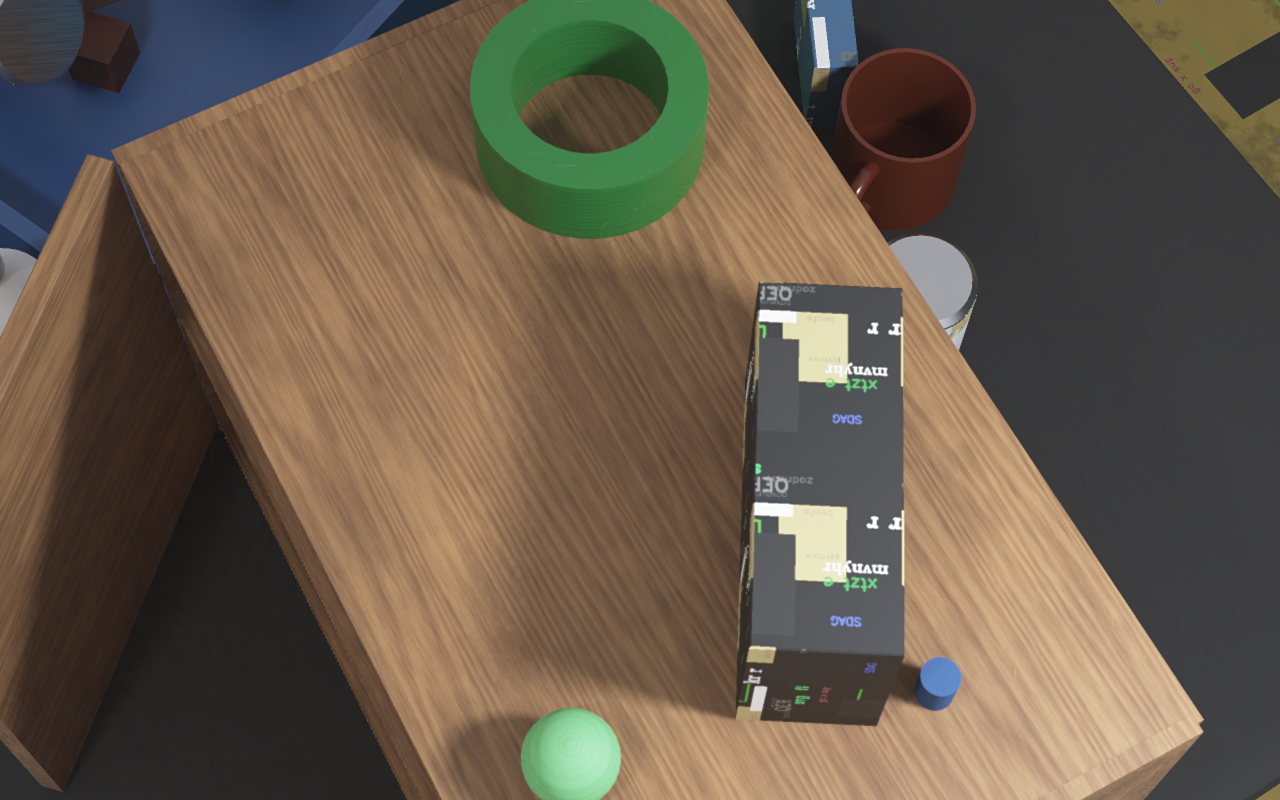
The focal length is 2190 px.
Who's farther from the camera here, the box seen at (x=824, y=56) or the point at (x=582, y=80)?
The box seen at (x=824, y=56).
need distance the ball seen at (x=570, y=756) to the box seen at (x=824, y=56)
64 centimetres.
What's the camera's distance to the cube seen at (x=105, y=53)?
146 centimetres.
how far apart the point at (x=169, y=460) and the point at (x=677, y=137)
43 centimetres.
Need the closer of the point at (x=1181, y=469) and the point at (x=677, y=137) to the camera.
The point at (x=677, y=137).
